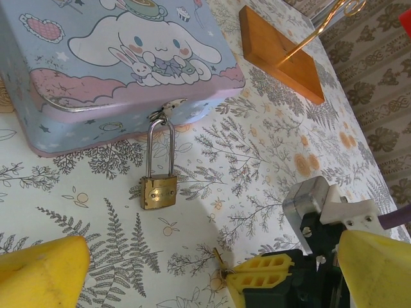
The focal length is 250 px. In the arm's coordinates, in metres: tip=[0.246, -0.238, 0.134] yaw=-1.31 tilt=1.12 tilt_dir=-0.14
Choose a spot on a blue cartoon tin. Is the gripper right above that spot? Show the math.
Blue cartoon tin: pixel (116, 57)
Spot straight below the gripper: (109, 270)
Gap right in the picture ≈ -0.042 m, ignoring height (the point only appears right of the landing spot because of the viewpoint)
Gap up in the picture ≈ 0.113 m
Picture right, in the arm's axes = (cos(yaw), sin(yaw)) = (cos(-1.31), sin(-1.31)) = (0.258, -0.966)
Picture up, in the arm's axes = (-sin(yaw), cos(yaw)) = (0.966, 0.258)
Move = gap right × picture right + gap up × picture up = -0.042 × (0.258, -0.966) + 0.113 × (0.966, 0.258) = (0.098, 0.070) m
Goal = tip + move = (0.246, -0.238) + (0.098, 0.070) = (0.344, -0.168) m
Length of the move = √(0.098² + 0.070²) = 0.120 m
Lined up (within 0.02 m)? 0.120 ≥ 0.02, so no
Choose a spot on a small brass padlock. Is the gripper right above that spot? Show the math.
Small brass padlock: pixel (159, 190)
Spot straight below the gripper: (109, 270)
Gap right in the picture ≈ 0.023 m
Gap up in the picture ≈ 0.059 m
Picture right, in the arm's axes = (cos(yaw), sin(yaw)) = (cos(-1.31), sin(-1.31)) = (0.258, -0.966)
Picture up, in the arm's axes = (-sin(yaw), cos(yaw)) = (0.966, 0.258)
Move = gap right × picture right + gap up × picture up = 0.023 × (0.258, -0.966) + 0.059 × (0.966, 0.258) = (0.063, -0.007) m
Goal = tip + move = (0.246, -0.238) + (0.063, -0.007) = (0.309, -0.245) m
Length of the move = √(0.063² + (-0.007)²) = 0.063 m
Lined up (within 0.02 m)? 0.063 ≥ 0.02, so no
